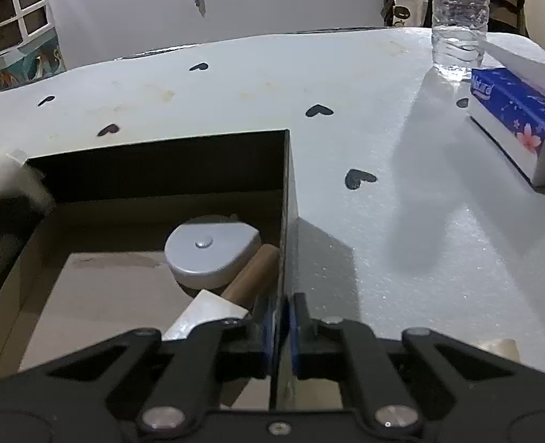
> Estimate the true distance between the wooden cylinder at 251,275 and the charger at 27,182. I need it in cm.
17.1 centimetres.
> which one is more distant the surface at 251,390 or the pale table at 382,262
The pale table at 382,262.
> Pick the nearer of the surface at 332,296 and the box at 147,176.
The surface at 332,296.
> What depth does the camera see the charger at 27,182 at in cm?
24.0 centimetres.
